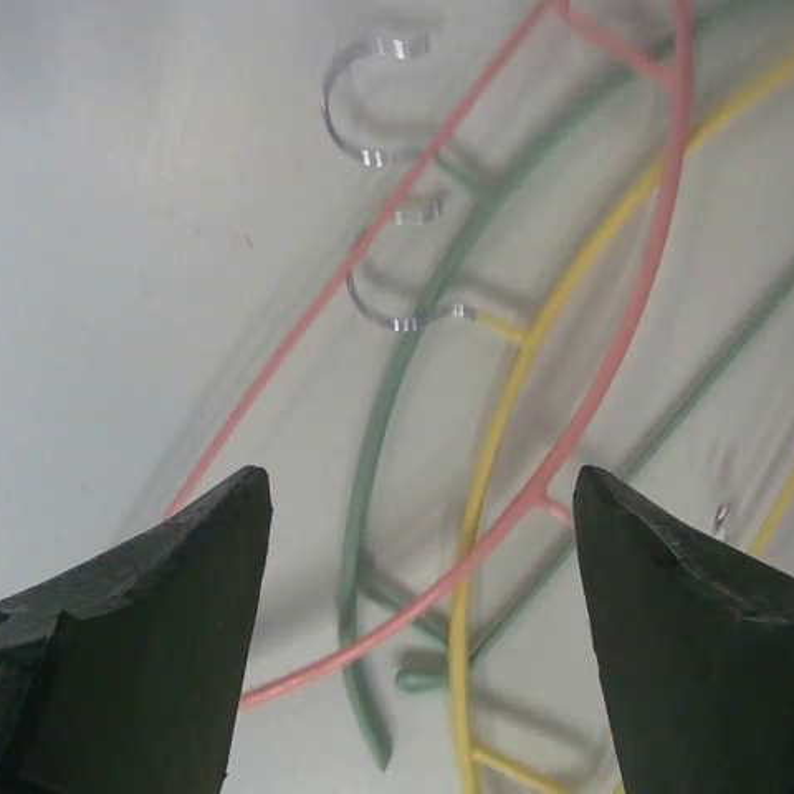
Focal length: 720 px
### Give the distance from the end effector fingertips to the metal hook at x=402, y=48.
roughly 21.6 centimetres

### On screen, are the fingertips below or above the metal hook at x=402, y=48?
below

